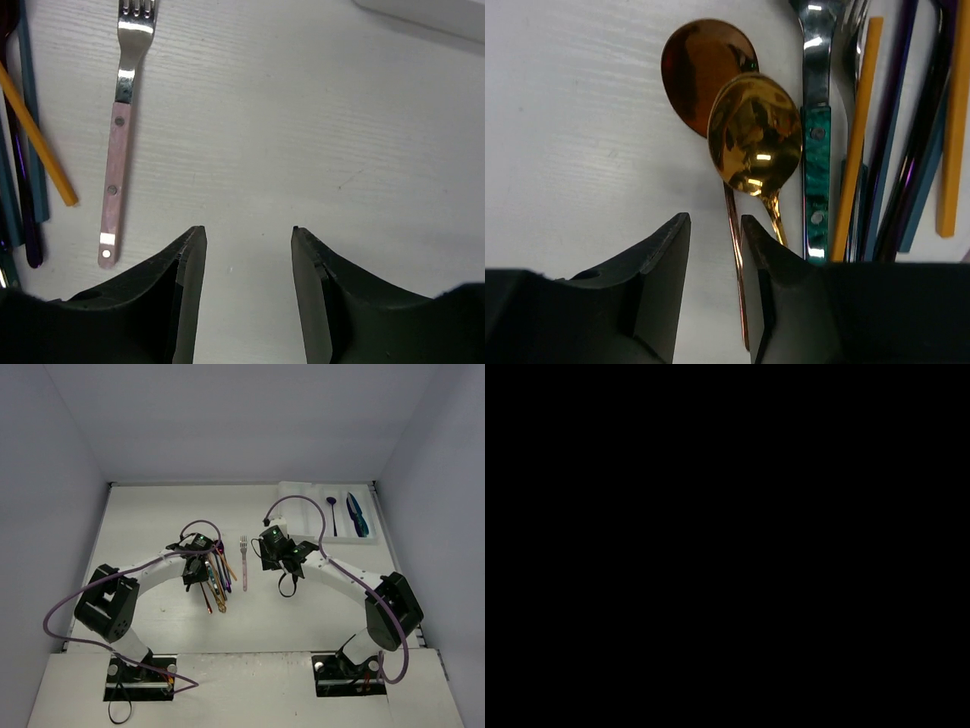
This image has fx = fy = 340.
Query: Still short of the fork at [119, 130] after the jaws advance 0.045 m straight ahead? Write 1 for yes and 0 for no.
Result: 1
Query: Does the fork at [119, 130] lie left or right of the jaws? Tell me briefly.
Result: Left.
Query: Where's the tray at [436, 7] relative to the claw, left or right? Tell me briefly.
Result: The tray at [436, 7]? right.
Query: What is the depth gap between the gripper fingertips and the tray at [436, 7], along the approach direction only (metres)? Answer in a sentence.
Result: That'd be 0.12 m.
